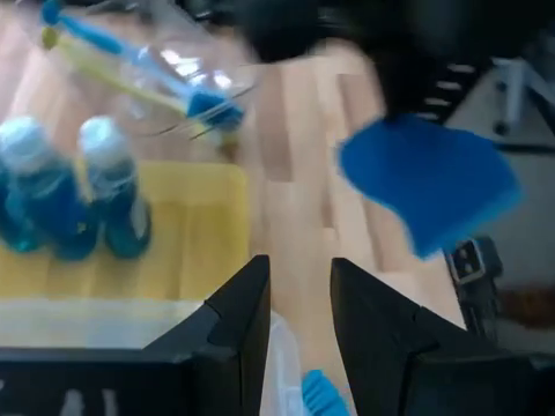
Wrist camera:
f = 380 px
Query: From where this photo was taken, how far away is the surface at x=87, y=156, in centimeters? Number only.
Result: 27.1
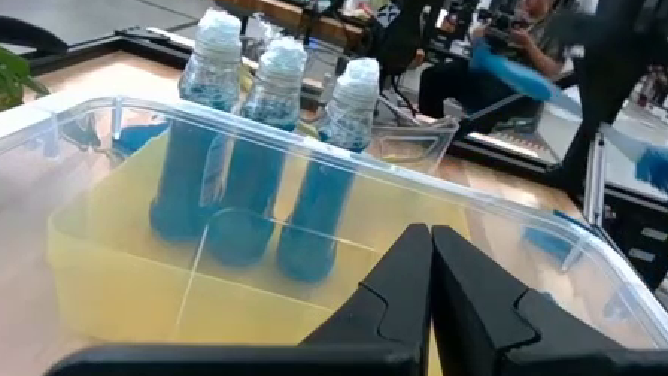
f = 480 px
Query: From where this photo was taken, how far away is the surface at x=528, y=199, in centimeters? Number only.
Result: 79.8
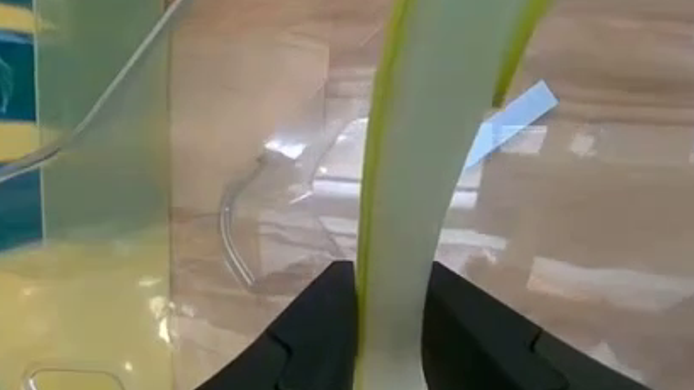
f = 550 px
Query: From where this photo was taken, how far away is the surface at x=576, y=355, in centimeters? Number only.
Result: 6.8
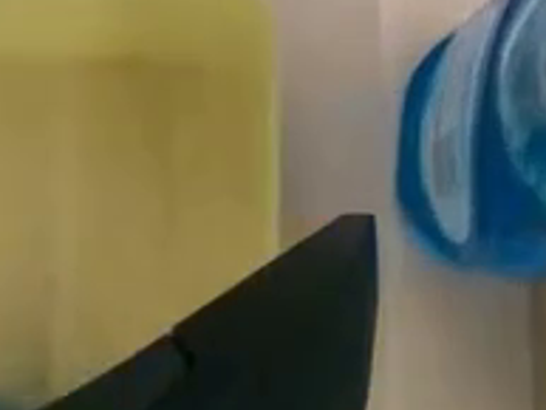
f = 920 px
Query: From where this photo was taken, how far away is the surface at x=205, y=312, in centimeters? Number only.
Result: 8.3
